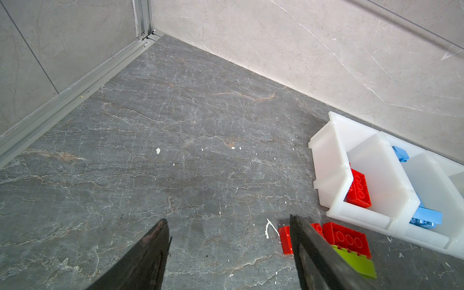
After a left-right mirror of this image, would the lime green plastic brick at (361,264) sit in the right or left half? left
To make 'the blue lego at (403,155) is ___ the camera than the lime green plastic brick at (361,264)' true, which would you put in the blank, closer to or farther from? farther from
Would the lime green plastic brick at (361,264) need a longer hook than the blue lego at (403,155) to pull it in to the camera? no
